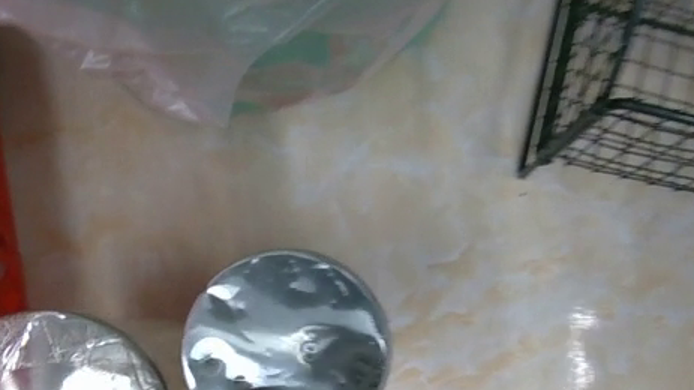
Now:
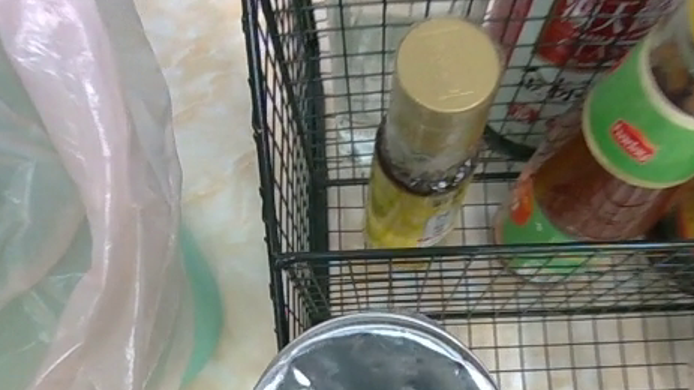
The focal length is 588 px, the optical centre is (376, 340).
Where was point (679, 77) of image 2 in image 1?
out of view
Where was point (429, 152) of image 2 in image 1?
out of view
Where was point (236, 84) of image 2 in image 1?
out of view
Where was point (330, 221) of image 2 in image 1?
out of view
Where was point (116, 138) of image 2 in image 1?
out of view
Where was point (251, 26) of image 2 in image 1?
out of view
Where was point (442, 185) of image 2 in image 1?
out of view
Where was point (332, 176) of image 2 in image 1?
out of view
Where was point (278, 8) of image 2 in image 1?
out of view
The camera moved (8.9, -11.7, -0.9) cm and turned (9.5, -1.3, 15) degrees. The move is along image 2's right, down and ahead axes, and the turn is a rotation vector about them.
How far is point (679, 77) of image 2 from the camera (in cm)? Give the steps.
In image 1: out of view, so can't triangulate
Depth ≈ 13.9 cm
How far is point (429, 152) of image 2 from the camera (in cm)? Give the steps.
In image 1: out of view, so can't triangulate
Depth ≈ 17.6 cm
